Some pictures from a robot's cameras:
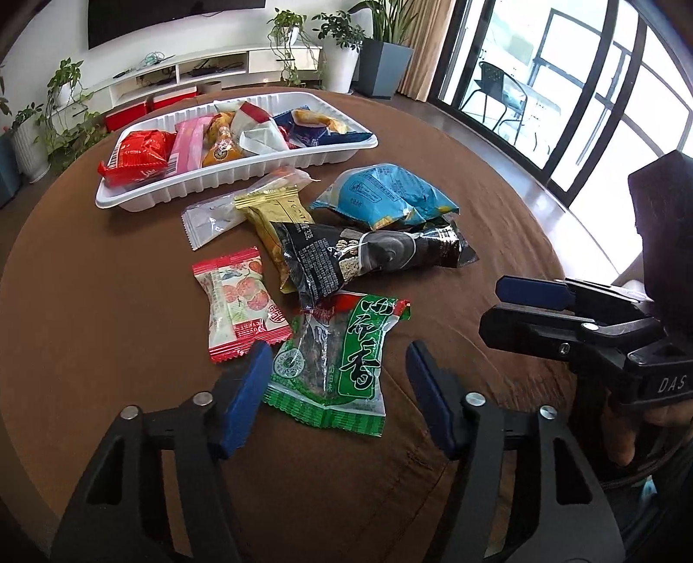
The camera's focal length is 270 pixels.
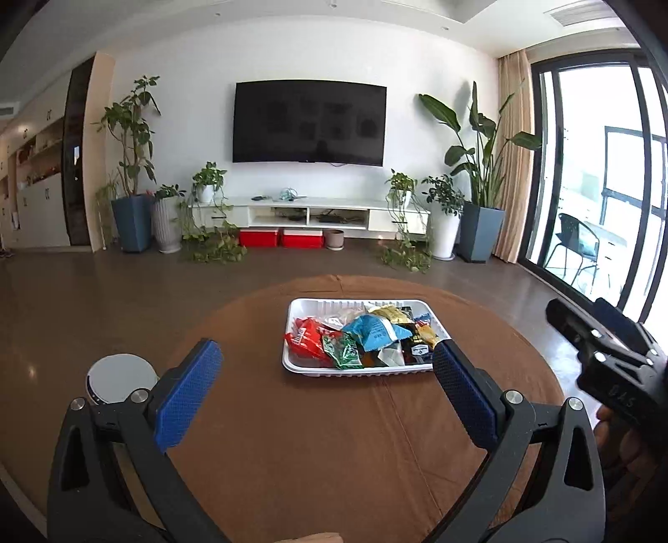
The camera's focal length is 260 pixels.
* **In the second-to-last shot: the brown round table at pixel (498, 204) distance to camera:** 28 cm
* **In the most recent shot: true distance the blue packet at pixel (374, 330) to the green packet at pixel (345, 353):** 5 cm
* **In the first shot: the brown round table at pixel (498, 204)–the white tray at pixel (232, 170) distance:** 30 cm
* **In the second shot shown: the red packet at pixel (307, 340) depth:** 35 cm
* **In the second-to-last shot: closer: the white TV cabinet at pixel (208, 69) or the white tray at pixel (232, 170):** the white tray
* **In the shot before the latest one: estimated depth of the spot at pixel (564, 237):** 134 cm
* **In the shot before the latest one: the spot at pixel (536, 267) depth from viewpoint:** 22 cm
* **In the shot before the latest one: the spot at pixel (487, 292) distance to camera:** 19 cm
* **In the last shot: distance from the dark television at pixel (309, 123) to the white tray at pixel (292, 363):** 215 cm
